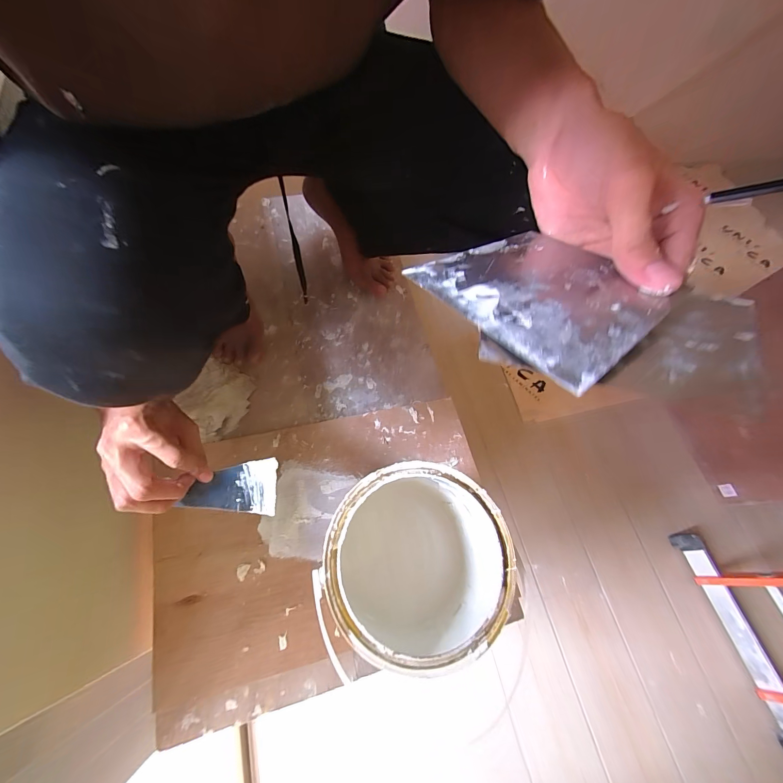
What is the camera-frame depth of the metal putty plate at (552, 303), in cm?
19.9
